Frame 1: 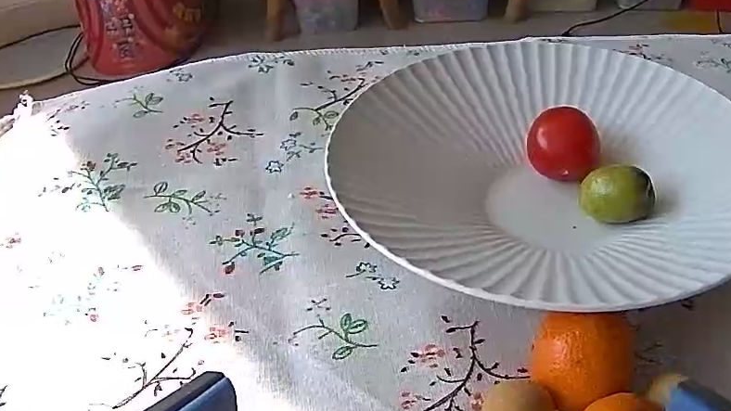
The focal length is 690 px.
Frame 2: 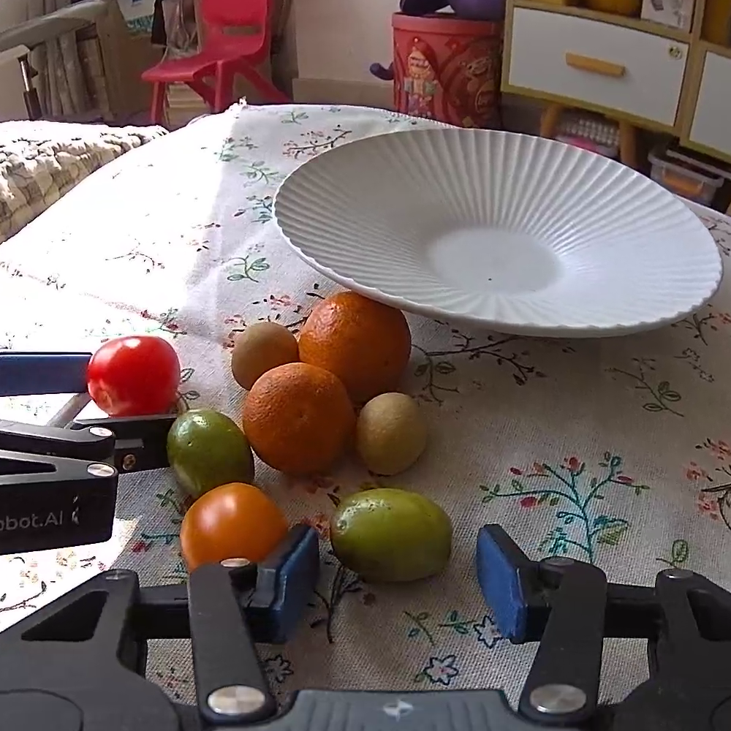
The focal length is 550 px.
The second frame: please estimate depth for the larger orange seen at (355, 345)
About 0.18m.

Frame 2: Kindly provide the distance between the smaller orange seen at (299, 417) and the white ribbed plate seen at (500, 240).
About 0.16m.

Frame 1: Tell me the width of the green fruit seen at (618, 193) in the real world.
About 0.03m.

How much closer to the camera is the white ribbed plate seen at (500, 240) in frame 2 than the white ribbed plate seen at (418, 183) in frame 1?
0.04m.

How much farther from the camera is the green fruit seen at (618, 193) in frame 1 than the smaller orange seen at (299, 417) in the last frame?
0.13m.

